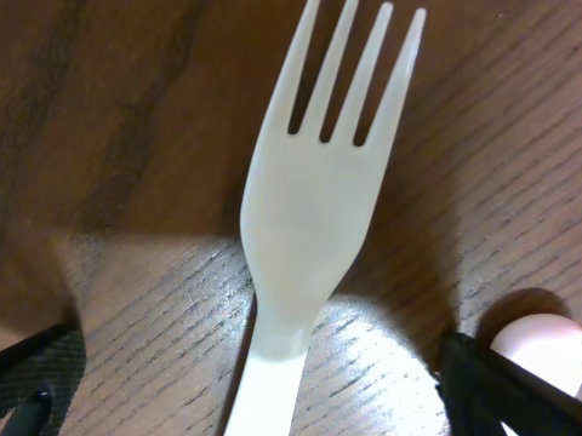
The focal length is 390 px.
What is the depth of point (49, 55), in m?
0.072
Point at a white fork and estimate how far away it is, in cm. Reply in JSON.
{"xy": [313, 179], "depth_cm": 7.8}
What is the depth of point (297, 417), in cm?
10.4
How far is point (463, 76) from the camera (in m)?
0.072
